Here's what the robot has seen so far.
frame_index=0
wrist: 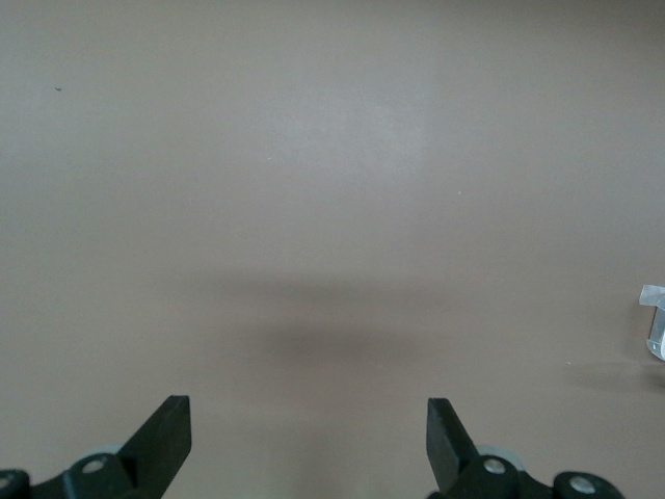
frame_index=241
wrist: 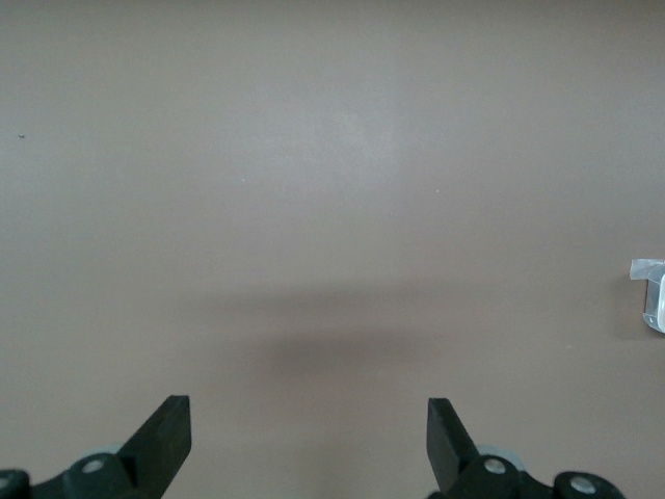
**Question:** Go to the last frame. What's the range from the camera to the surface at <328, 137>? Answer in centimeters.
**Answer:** 55.9 cm.

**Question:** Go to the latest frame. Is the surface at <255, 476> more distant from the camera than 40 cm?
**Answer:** Yes.

